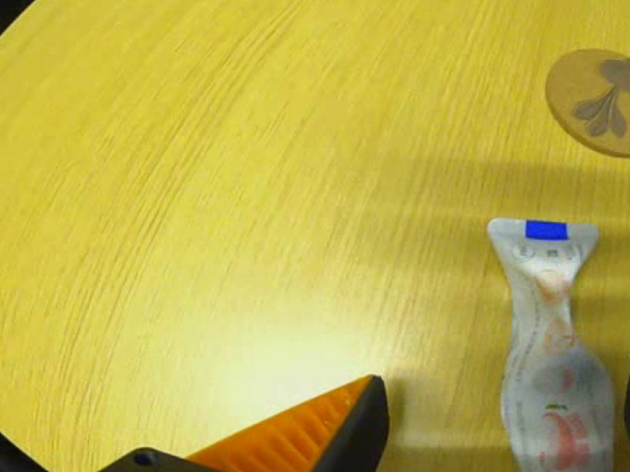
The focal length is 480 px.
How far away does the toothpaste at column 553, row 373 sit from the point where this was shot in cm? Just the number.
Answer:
14.6
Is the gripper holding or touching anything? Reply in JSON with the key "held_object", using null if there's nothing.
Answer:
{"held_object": null}
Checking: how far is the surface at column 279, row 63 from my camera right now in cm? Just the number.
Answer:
25.2
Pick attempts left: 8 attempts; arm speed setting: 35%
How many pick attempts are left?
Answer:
There are 8 pick attempts left.
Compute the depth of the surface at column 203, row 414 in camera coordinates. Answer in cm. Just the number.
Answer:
19.1
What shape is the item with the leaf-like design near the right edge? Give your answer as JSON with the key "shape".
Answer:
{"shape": "round"}
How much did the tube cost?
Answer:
The photo can't show what the tube cost, so I can't tell.
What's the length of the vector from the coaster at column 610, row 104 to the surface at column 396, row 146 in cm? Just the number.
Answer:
11.7
